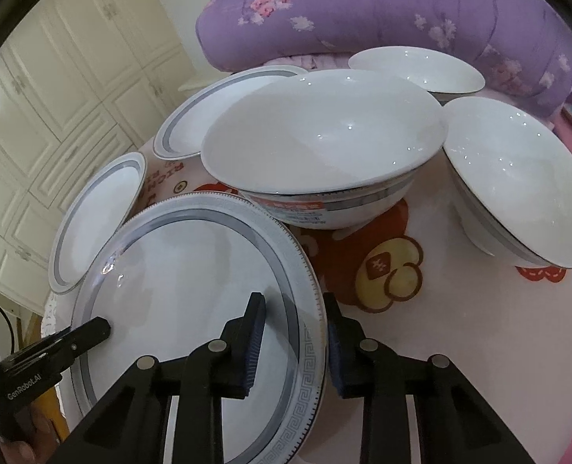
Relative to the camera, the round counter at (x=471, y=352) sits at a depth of nine centimetres.
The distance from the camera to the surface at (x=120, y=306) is fourteen centimetres.
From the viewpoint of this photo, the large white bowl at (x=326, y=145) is fifteen centimetres away.
